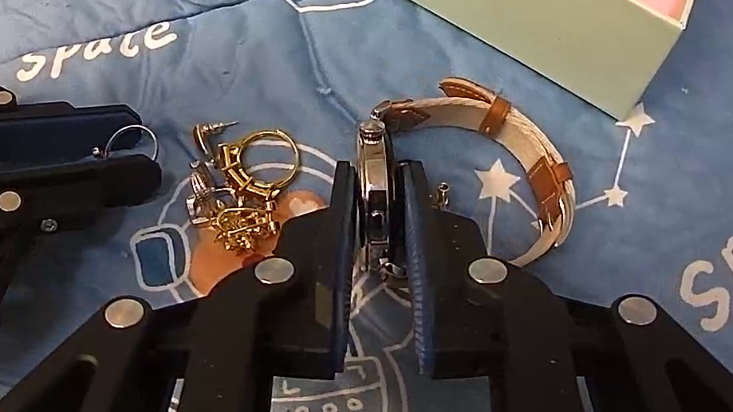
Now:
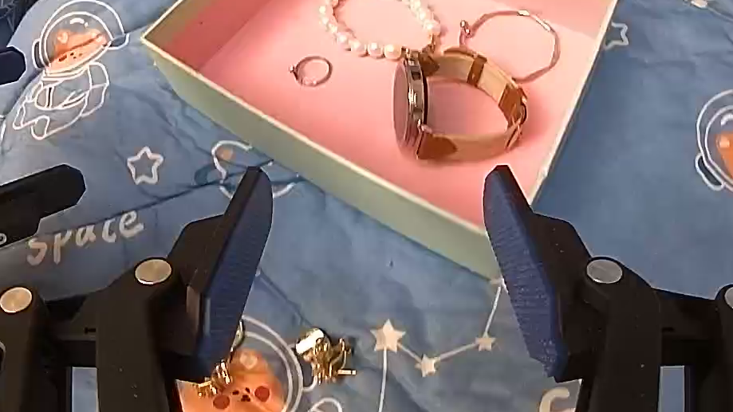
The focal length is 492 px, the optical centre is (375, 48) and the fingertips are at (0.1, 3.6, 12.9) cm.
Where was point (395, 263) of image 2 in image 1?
[507, 92]
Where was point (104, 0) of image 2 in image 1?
out of view
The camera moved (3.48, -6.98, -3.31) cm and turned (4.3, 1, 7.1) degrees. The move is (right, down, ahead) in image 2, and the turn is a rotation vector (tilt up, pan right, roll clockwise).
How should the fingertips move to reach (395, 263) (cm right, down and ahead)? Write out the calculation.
Match in image 1: (507, 92)
Lens distortion: too large to triangulate
Depth ≈ 19.4 cm
Right of the camera ≈ 0.8 cm
Down from the camera ≈ 9.1 cm
From the fingertips = (right, down, depth) - fingertips = (0.8, 9.1, 19.4) - (0.1, 3.6, 12.9) = (0.7, 5.5, 6.5) cm
Would closing now pinch that exact spot? no
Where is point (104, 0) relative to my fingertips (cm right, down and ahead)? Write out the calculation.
Match in image 1: out of view, so can't triangulate
Depth ≈ 30.2 cm
Right of the camera ≈ -18.8 cm
Down from the camera ≈ -3.3 cm
From the fingertips = (right, down, depth) - fingertips = (-18.8, -3.3, 30.2) - (0.1, 3.6, 12.9) = (-18.9, -6.9, 17.3) cm
Would closing now pinch that exact spot? no
